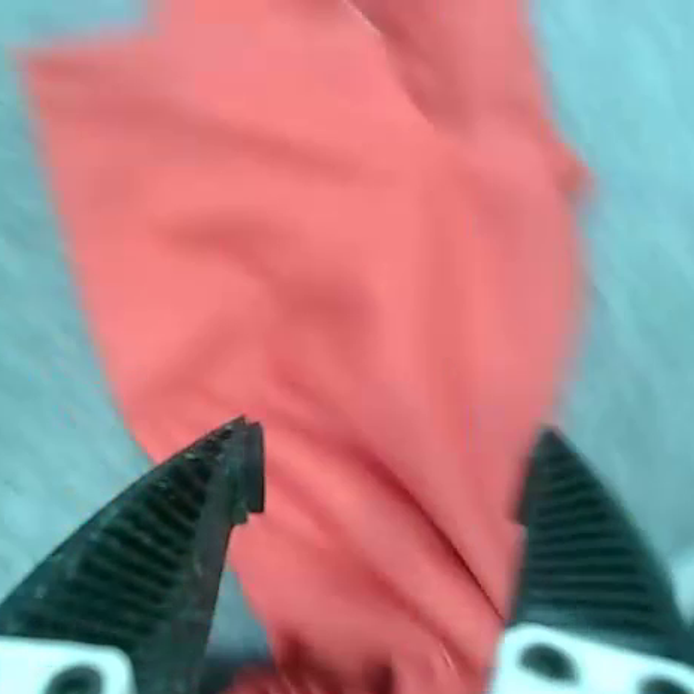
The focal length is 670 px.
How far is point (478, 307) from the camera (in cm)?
23.7
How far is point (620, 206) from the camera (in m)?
0.233
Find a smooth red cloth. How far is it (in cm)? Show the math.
Pixel: (331, 298)
Opposite edges: (102, 357), (565, 357)
Span in pixels = 565 - 102 = 463 px
Real span ≈ 16.3 cm
Distance = focal length × real span / span in pixels = 670 × 16.3 / 463 = 23.6 cm
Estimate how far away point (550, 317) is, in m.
0.240
